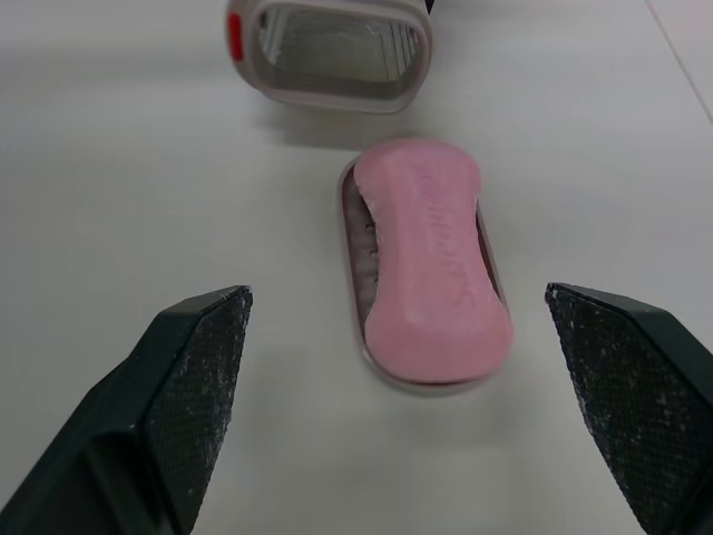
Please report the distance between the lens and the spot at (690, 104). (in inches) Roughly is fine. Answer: 10 inches
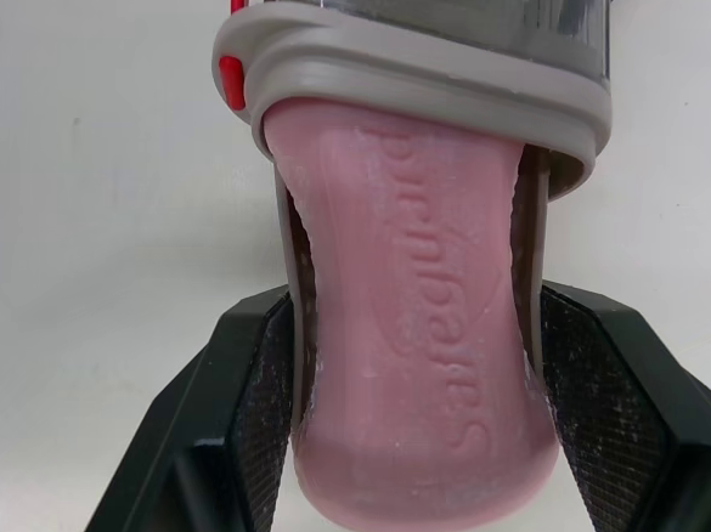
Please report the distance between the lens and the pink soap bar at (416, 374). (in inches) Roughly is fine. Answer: 3 inches
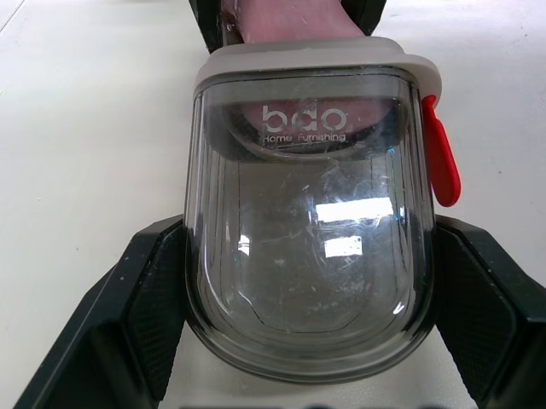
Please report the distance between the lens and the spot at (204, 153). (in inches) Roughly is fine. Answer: 4 inches
